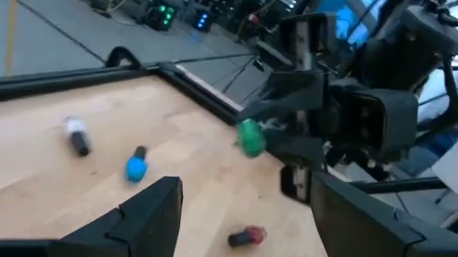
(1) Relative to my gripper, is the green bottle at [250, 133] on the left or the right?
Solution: right
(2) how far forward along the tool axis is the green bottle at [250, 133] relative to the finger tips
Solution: about 9.8 cm
